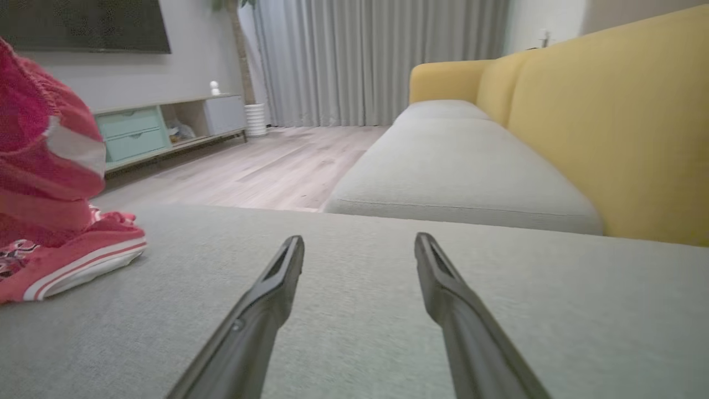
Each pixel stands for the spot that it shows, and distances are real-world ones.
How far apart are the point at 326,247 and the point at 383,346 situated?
0.15 m

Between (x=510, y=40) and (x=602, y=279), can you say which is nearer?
(x=602, y=279)

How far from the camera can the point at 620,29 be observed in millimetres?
608

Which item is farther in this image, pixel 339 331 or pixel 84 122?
pixel 84 122

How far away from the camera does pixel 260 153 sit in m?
2.53

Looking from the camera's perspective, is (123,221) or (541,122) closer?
(123,221)

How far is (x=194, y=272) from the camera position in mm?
301

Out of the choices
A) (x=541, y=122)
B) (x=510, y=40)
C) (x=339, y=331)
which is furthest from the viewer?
(x=510, y=40)

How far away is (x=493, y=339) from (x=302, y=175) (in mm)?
1897

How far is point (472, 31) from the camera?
2.95m

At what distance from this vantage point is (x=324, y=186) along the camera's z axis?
1677 millimetres

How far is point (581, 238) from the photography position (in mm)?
342

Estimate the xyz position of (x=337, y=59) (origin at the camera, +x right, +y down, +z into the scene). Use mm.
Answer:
(-223, -2037, 3414)

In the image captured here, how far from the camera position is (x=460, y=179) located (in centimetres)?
59.7

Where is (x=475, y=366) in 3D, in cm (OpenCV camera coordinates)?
(2.8, 3.3, 6.2)

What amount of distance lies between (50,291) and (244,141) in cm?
312.3

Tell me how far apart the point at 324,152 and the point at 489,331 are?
8.136 ft

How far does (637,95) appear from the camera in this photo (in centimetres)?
46.9

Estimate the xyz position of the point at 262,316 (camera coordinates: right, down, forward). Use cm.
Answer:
(-2.5, 2.6, 7.3)

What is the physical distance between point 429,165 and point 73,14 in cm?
253.4

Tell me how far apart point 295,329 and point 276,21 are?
4210 millimetres

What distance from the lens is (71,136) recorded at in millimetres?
259

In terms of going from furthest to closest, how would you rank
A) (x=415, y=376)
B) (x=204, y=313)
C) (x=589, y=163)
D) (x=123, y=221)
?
(x=589, y=163)
(x=123, y=221)
(x=204, y=313)
(x=415, y=376)
